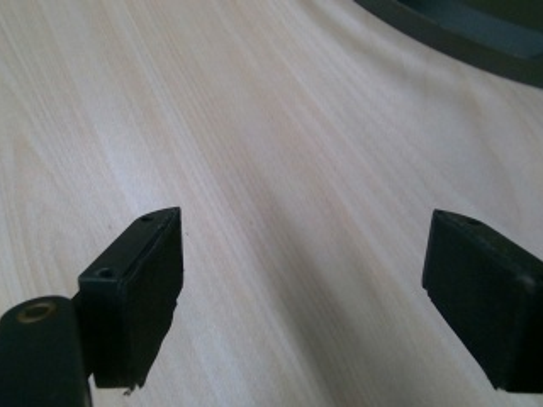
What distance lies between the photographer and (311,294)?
5.67 inches

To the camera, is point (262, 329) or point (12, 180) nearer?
point (262, 329)

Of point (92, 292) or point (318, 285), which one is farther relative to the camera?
point (318, 285)

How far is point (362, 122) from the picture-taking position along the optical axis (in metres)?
0.156

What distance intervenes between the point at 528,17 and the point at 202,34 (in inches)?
5.14

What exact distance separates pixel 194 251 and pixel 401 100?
107mm

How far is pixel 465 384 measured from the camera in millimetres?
131

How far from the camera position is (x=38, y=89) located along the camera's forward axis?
18.1 cm

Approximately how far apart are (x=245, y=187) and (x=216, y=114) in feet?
0.121

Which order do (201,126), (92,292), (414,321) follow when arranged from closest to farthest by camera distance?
(92,292) → (414,321) → (201,126)

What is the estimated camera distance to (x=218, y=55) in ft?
0.563

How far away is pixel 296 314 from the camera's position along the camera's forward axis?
0.469 feet

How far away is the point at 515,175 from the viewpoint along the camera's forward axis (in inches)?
5.63

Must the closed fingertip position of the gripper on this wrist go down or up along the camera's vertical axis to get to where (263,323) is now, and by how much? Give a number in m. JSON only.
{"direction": "down", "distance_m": 0.038}

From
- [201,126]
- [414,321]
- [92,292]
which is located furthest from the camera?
[201,126]

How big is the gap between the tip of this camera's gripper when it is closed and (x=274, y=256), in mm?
39

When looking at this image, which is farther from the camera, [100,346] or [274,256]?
[274,256]

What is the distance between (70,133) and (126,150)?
0.031m

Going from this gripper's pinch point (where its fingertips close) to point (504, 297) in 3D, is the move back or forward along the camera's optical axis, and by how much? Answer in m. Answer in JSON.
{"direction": "back", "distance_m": 0.043}

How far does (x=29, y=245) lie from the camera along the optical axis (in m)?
0.163

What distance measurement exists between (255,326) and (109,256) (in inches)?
3.32

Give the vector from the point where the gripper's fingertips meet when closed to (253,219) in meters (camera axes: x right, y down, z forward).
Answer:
(-0.015, -0.002, 0.041)

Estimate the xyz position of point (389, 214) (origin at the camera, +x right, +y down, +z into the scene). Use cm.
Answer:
(4.7, 0.4, 14.6)

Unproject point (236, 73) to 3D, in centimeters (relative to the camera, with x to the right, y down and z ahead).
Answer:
(-1.6, -5.9, 16.8)

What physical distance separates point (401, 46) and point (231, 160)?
3.50 inches

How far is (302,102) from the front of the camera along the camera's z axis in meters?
0.161

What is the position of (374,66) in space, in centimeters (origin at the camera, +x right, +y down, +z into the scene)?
(4.4, -5.9, 16.0)
